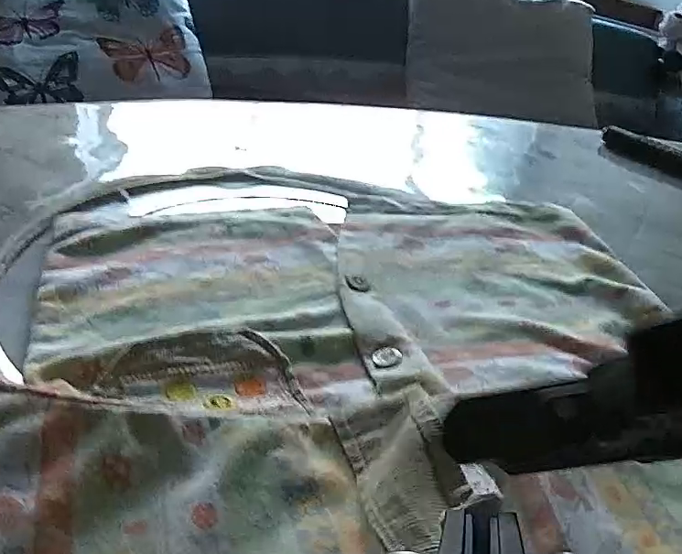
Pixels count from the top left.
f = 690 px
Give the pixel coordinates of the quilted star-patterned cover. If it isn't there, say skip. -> skip
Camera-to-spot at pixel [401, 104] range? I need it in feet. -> 6.4 feet
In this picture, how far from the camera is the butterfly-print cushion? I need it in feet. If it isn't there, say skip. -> 4.9 feet
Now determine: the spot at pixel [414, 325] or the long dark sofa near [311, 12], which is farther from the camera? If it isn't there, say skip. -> the long dark sofa near [311, 12]
